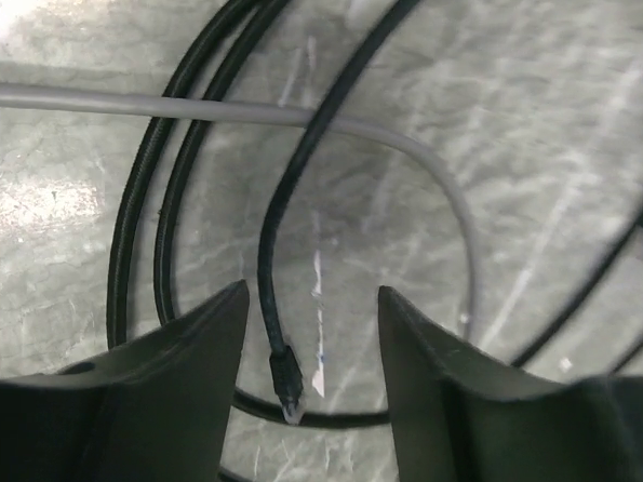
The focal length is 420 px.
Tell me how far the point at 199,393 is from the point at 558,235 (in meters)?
0.209

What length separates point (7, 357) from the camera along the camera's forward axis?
16.2 cm

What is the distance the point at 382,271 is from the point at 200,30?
0.125 meters

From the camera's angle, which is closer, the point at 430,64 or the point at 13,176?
the point at 13,176

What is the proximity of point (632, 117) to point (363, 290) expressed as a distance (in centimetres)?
16.3

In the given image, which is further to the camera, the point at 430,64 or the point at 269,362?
the point at 269,362

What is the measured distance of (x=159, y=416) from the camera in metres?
0.072

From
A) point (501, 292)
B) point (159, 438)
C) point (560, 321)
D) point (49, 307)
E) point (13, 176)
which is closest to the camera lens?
point (159, 438)

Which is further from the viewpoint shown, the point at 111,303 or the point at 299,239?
the point at 299,239

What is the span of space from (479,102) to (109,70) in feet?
0.468

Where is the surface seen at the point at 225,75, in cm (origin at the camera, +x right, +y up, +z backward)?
(-3.1, 5.4, -13.9)

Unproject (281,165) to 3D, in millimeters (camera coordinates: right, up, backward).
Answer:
(-15, 29, -164)

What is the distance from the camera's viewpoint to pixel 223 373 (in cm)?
11.4

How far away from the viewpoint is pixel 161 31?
0.441ft

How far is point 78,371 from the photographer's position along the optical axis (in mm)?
74

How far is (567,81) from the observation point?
0.189 m

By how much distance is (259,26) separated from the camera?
13.7 cm

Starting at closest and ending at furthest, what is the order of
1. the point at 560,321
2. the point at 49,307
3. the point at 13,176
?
1. the point at 13,176
2. the point at 49,307
3. the point at 560,321

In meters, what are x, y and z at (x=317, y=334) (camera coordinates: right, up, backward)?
(-0.002, -0.045, -0.205)

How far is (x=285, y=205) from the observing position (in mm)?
172

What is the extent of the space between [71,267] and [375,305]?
0.431ft

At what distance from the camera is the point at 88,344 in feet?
0.559

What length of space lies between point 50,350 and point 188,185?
8.7 centimetres
